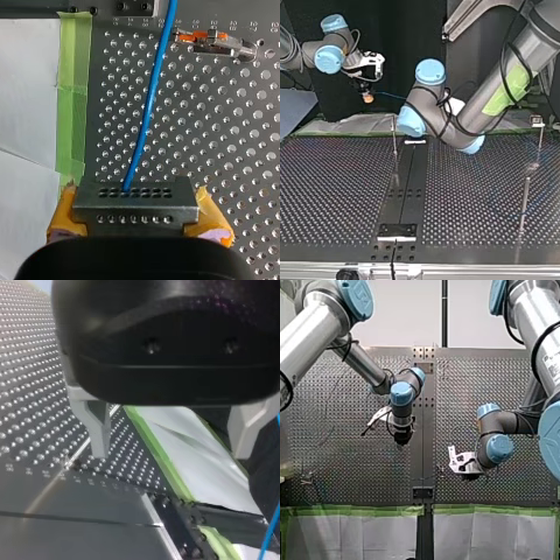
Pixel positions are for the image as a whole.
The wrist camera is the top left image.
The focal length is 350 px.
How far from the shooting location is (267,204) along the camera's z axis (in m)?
0.376

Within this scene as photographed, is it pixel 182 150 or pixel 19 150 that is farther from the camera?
pixel 19 150

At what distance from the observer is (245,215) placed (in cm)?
38.9

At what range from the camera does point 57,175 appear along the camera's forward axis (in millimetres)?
508

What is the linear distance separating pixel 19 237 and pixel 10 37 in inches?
12.64

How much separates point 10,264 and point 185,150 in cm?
40.5

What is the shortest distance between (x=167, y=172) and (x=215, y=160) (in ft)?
0.201

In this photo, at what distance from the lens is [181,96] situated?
1.318 feet

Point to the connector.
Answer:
(134, 202)

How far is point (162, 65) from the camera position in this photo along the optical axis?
0.407 metres

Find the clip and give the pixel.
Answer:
[210, 45]

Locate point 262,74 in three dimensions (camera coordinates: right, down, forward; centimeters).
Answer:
(12.2, -6.6, 35.9)

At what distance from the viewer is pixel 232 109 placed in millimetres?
378

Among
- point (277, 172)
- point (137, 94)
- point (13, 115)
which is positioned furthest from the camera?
point (13, 115)

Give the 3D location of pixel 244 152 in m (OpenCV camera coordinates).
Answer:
(0.111, 0.013, 0.379)

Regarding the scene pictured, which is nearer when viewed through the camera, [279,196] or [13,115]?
[279,196]

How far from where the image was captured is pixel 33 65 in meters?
0.500

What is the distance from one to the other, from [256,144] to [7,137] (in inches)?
14.78

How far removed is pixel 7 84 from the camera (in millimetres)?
531
